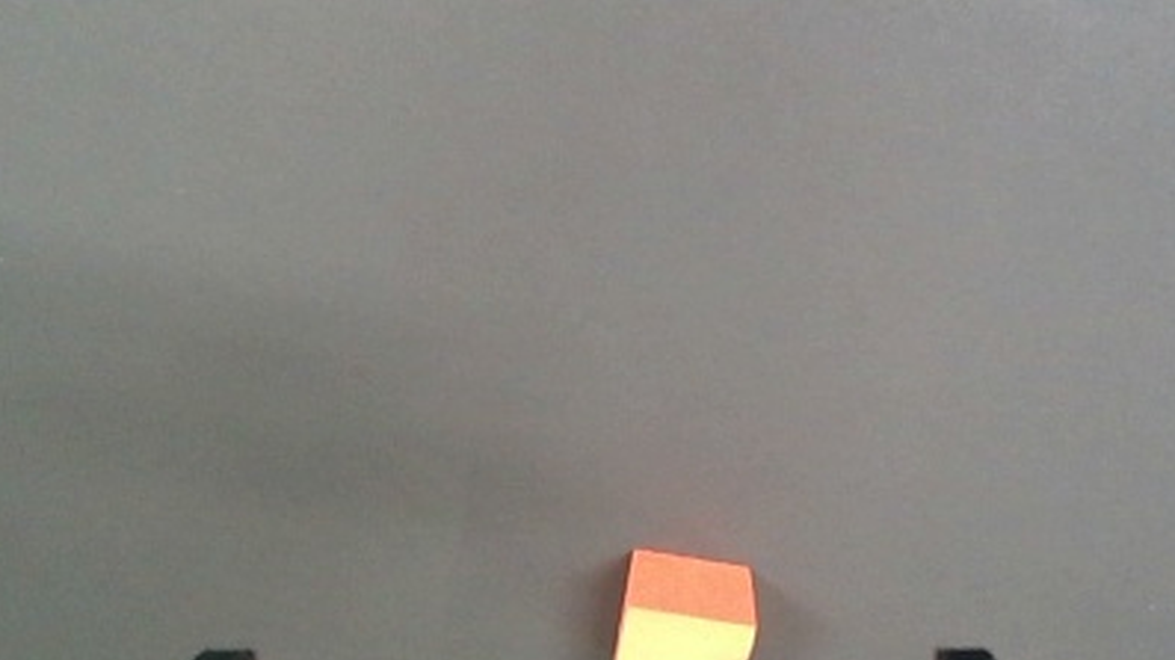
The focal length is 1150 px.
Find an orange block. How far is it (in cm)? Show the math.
Pixel: (685, 637)
Opposite edges: (621, 636), (746, 657)
Size in the image = sqrt((746 - 621)^2 + (657 - 636)^2) = 127 px
Real size ≈ 5.8 cm
Distance from the camera = focal length * real size / size in the image = 1150 * 5.8 / 127 = 52.5 cm
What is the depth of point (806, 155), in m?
0.536
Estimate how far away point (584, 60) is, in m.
0.530
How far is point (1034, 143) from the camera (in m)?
0.532
